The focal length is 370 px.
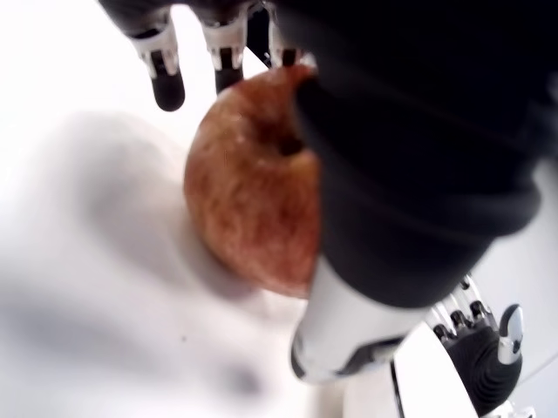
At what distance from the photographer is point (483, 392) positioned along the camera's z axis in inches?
7.93

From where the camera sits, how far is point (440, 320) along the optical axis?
279 millimetres

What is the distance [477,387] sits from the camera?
206 mm

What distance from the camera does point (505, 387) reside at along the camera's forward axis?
0.629 ft

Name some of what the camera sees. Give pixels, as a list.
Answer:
- apple (254, 200)

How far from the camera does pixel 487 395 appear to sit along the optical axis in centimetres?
19.9
